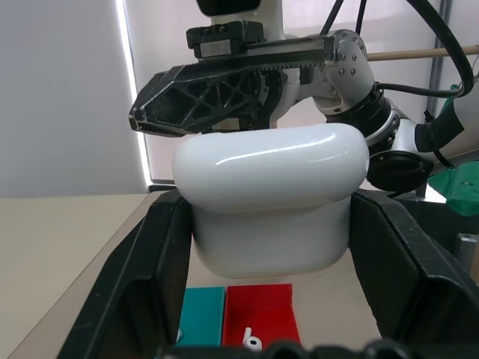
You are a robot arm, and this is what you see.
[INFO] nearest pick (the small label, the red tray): small label
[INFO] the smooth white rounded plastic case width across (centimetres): 5
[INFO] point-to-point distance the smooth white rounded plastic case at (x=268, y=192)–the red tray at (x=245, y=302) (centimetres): 28
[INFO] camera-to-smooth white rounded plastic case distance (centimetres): 8
